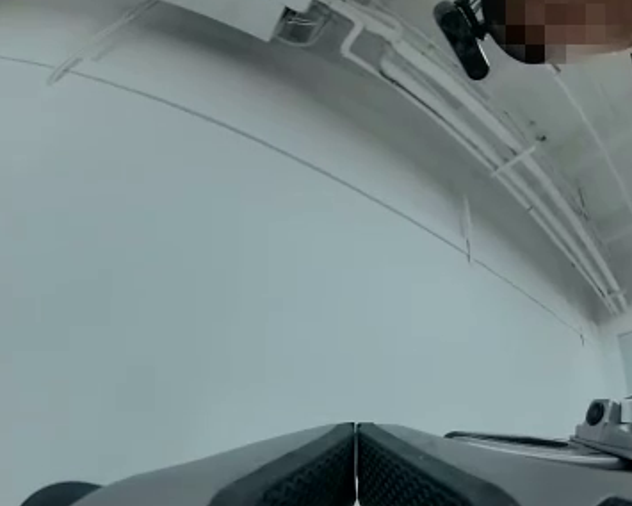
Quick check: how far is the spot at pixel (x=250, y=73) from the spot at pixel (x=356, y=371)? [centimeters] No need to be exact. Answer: 180 cm
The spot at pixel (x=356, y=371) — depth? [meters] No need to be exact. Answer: 0.96 m
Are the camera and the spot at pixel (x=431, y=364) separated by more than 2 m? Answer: no
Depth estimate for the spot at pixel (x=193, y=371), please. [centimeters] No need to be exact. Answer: 75 cm
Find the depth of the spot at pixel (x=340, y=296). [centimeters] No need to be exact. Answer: 110 cm
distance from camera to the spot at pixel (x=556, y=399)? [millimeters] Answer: 1468 mm
